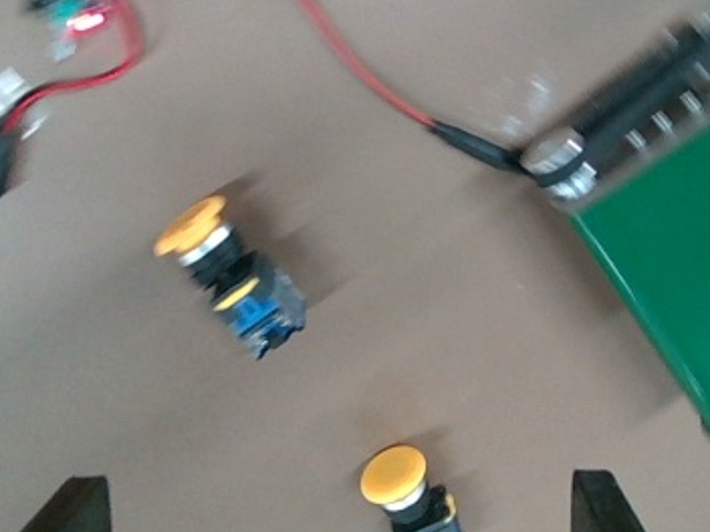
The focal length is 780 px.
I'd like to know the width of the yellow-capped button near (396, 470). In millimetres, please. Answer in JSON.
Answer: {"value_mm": 39}
